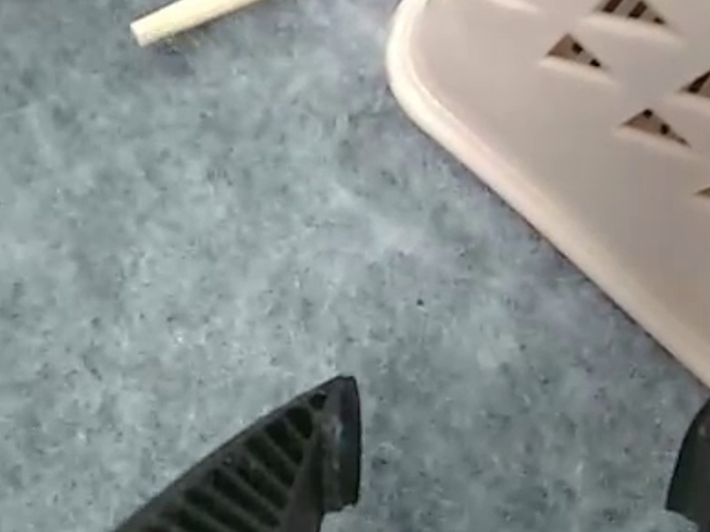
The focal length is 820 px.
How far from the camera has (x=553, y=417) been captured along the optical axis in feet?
0.53

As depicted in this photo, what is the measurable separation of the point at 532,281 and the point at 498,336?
0.044 feet

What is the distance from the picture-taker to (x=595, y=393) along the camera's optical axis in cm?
16.2

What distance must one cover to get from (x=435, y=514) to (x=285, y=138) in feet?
0.25

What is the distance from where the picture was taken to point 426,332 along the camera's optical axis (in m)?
0.16

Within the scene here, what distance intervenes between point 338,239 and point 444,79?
0.04 meters

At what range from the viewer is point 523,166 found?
15.9 centimetres

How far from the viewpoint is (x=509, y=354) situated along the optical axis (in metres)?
0.16

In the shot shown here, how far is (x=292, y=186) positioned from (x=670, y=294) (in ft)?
0.25

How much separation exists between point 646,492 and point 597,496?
0.01 meters

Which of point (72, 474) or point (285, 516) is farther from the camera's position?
point (72, 474)

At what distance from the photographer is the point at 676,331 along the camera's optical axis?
0.535 feet

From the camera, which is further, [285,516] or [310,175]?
[310,175]

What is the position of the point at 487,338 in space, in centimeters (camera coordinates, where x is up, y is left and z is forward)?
(-1.4, -2.6, 16.0)

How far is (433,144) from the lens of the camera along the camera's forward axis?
0.540ft

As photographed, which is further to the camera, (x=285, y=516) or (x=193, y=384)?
(x=193, y=384)

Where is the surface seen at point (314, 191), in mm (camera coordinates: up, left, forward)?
(14, 8, 159)

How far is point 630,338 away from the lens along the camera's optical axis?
166 mm

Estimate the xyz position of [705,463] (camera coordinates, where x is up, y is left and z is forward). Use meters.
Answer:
(-0.026, -0.047, 0.107)

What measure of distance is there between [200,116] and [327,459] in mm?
73

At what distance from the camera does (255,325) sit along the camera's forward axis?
153 mm
